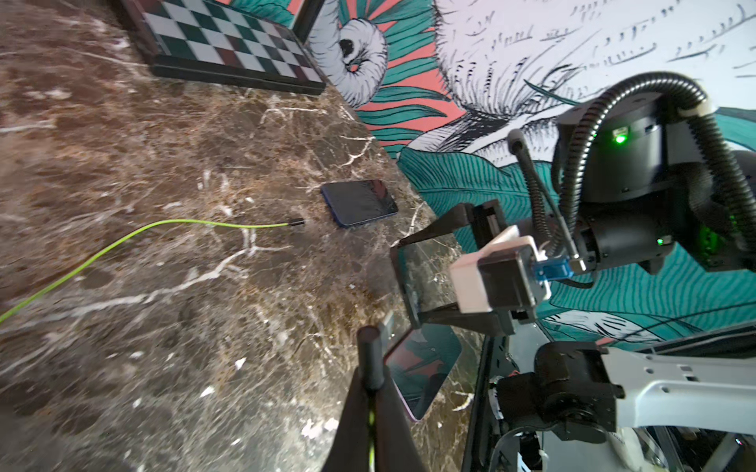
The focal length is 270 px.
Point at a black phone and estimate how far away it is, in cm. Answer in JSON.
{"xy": [360, 202], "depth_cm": 43.1}
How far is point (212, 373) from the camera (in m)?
0.208
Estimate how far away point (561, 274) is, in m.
0.146
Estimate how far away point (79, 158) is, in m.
0.224
